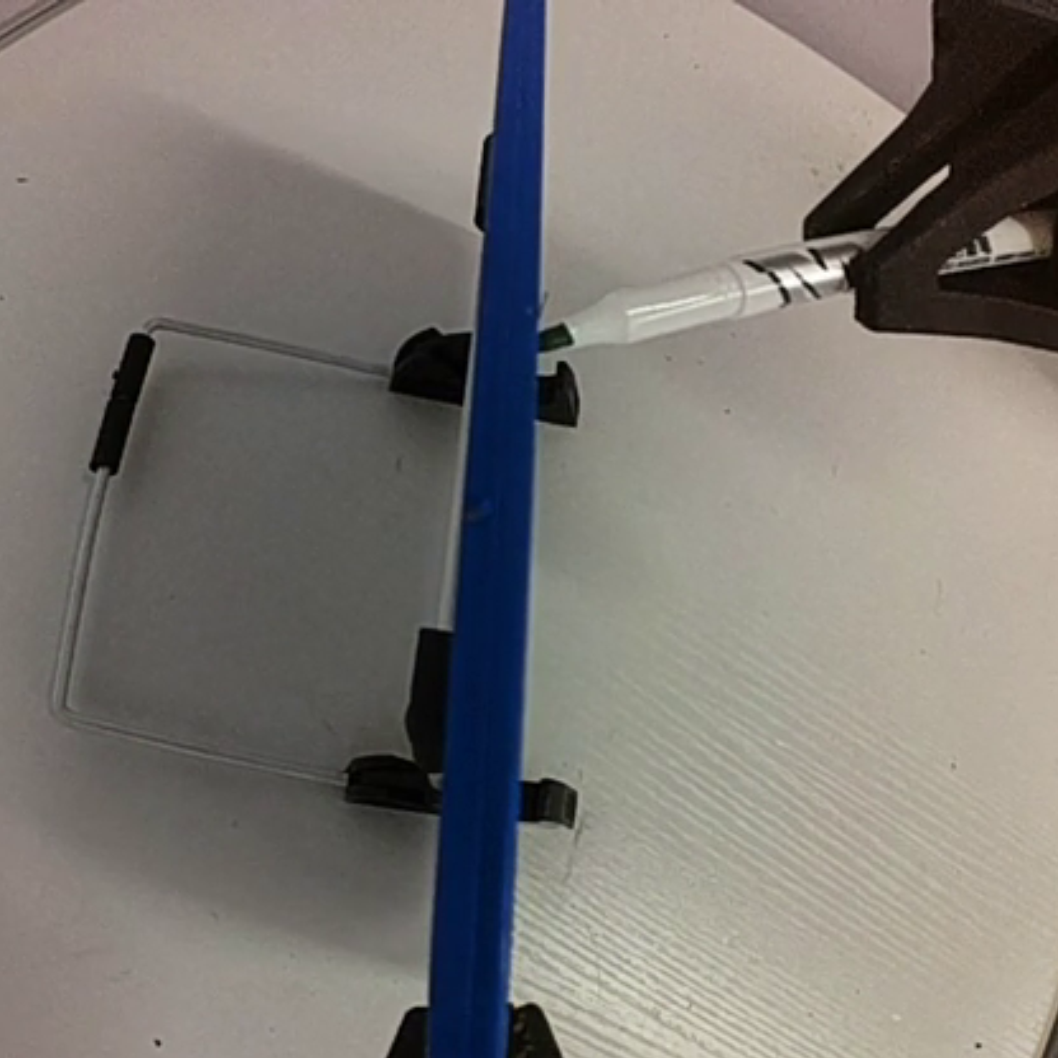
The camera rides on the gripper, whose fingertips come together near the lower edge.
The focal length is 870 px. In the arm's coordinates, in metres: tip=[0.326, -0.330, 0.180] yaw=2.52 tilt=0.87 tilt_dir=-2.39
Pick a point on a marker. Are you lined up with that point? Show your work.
Marker: at (705, 301)
Where the gripper would land if it went straight down: (356, 975)
Gap right in the image ≈ 0.031 m
Gap up in the image ≈ 0.101 m
Image right, in the arm's axes = (cos(yaw), sin(yaw)) = (cos(2.52), sin(2.52)) = (-0.813, 0.582)
Image up, in the arm's axes = (-sin(yaw), cos(yaw)) = (-0.582, -0.813)
Move = gap right × image right + gap up × image up = 0.031 × (-0.813, 0.582) + 0.101 × (-0.582, -0.813) = (-0.084, -0.064) m
Goal = tip + move = (0.326, -0.330) + (-0.084, -0.064) = (0.242, -0.394) m
Length of the move = √((-0.084)² + (-0.064)²) = 0.106 m
Lined up (within 0.02 m)? 0.106 ≥ 0.02, so no
